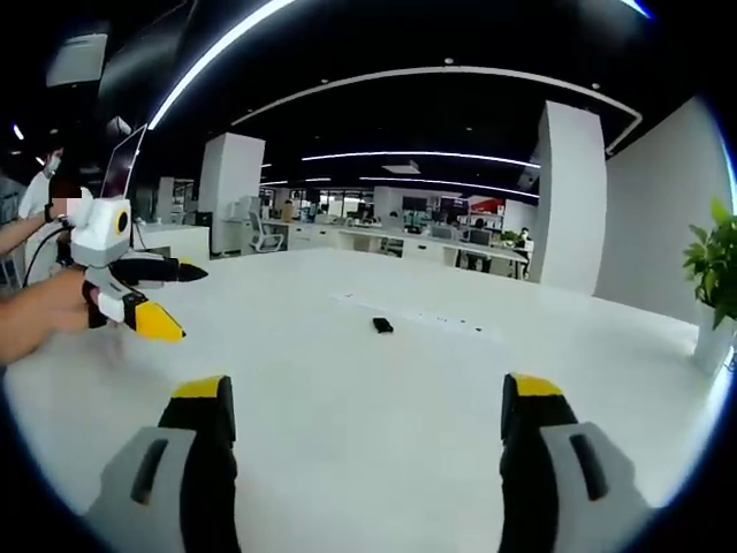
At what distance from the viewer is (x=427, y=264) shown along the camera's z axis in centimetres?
89.2

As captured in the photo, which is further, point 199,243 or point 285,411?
point 199,243

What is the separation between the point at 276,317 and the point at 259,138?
5.436 m

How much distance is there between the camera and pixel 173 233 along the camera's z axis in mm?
1469

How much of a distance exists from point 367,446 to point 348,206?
5364 mm

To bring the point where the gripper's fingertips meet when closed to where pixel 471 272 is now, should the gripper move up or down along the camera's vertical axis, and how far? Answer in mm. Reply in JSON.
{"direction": "up", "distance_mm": 64}

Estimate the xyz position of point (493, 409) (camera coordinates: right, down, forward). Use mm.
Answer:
(110, 117, 167)

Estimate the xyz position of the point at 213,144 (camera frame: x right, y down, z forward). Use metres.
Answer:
(-3.272, -2.777, 3.862)

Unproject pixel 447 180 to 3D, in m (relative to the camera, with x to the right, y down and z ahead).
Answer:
(1.770, -2.091, 4.885)

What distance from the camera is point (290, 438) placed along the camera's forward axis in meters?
0.132

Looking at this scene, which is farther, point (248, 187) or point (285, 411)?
point (248, 187)

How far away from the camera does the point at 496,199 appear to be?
4562 millimetres

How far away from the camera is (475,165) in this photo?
4.458m

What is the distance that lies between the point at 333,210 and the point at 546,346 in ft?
17.420

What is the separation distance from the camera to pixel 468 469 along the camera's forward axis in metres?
0.110

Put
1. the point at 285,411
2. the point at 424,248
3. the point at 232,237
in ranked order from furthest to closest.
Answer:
the point at 232,237
the point at 424,248
the point at 285,411

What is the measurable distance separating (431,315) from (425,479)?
0.294 metres

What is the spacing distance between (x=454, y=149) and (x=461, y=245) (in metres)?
2.851

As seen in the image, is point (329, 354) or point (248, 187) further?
point (248, 187)

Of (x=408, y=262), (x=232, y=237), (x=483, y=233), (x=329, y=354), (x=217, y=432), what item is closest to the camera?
(x=217, y=432)

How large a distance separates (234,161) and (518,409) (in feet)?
17.385

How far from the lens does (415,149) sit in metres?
4.363

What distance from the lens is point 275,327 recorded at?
0.958ft

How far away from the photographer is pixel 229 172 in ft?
12.967

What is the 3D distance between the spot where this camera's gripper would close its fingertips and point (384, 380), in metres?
0.095

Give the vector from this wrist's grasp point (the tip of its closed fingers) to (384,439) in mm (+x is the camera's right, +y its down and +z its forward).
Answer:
(0, 59, 13)

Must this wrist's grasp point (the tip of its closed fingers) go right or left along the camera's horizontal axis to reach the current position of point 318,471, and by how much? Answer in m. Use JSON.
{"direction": "left", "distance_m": 0.041}
